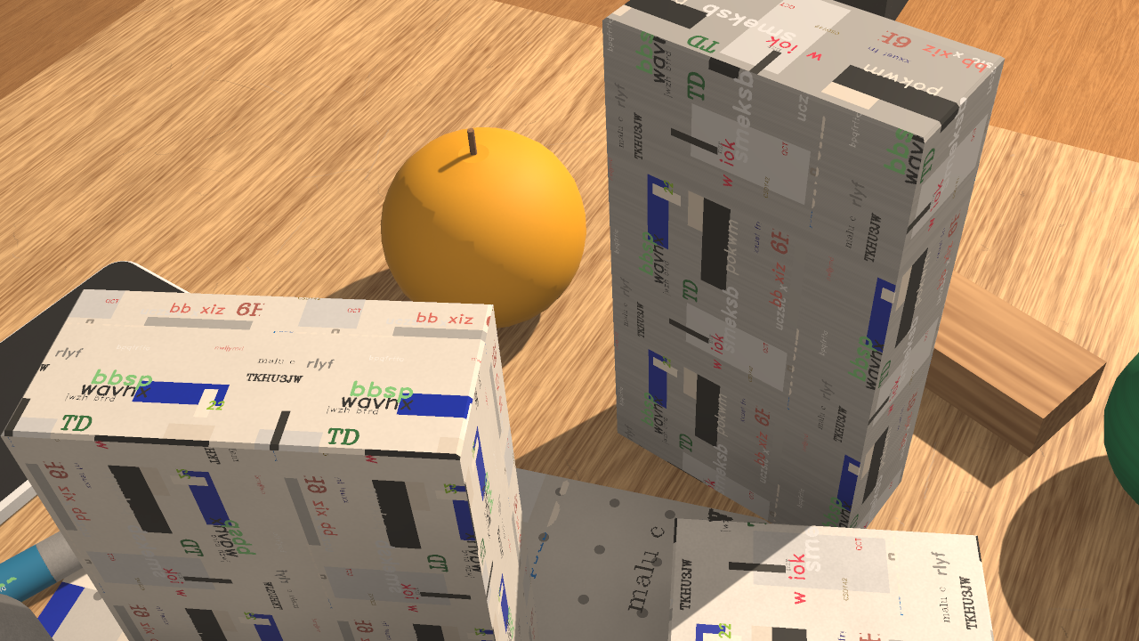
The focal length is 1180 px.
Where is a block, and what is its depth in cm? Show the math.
Position in the image: (1008, 368)
Endpoints: (972, 419), (1032, 318)
Span in the image = sqrt((1032 - 972)^2 + (419 - 318)^2) = 117 px
True span ≈ 4.3 cm
Depth = focal length * true span / span in the image = 1180 * 4.3 / 117 = 43.4 cm
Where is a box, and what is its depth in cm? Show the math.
Position in the image: (784, 239)
Endpoints: (610, 214), (946, 297)
Span in the image = sqrt((946 - 610)^2 + (297 - 214)^2) = 346 px
True span ≈ 9.8 cm
Depth = focal length * true span / span in the image = 1180 * 9.8 / 346 = 33.4 cm
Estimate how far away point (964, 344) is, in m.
0.414
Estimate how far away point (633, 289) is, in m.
0.363
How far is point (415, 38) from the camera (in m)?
0.612
